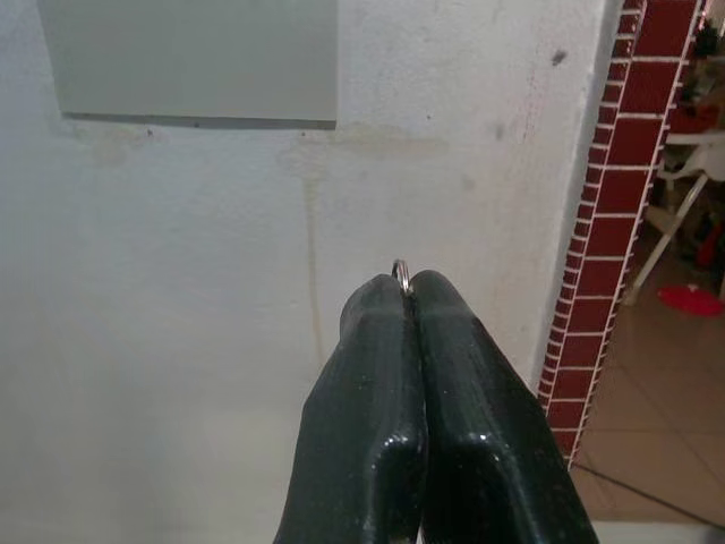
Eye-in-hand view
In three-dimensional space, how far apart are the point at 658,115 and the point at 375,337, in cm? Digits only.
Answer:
51.6
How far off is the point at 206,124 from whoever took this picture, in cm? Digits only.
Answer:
48.9
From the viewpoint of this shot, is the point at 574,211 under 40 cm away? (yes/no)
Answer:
no
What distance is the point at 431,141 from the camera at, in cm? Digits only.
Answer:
49.7
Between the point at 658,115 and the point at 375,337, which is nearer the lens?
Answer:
point at 375,337
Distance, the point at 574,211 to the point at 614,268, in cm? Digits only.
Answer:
8.3
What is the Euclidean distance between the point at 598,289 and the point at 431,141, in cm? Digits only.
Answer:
26.3
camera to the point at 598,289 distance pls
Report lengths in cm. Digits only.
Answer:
53.6
